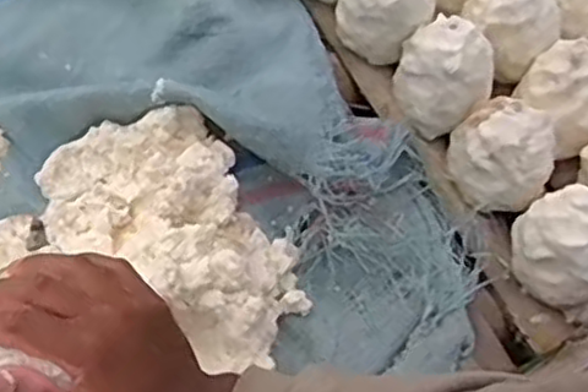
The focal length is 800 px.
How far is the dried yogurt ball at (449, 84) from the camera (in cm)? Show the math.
Opposite edges: (400, 110), (485, 36)
True size: about 10.5 cm
Apparent size = sqrt((485 - 400)^2 + (110 - 36)^2) = 113 px
Distance from the camera = focal length * true size / apparent size = 800 * 10.5 / 113 = 74.3 cm
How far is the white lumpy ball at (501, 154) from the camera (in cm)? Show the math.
Opposite edges: (500, 96), (500, 211)
True size: about 10.3 cm
Apparent size = 211 - 96 = 115 px
Distance from the camera = focal length * true size / apparent size = 800 * 10.3 / 115 = 71.7 cm
